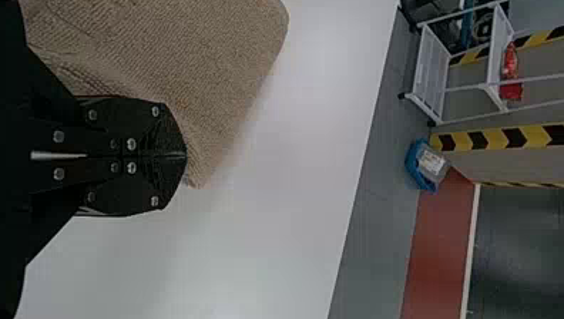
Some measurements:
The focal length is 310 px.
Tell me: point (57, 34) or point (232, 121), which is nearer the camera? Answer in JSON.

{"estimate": "point (57, 34)"}

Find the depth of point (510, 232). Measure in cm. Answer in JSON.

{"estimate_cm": 307.9}

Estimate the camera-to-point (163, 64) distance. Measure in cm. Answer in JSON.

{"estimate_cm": 22.4}

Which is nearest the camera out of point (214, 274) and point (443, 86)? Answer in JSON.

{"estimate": "point (214, 274)"}

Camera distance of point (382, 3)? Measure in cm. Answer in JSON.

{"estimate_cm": 43.2}

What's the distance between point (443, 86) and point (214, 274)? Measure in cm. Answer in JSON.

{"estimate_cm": 227.4}

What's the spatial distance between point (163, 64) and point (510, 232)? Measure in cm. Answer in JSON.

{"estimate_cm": 382.7}

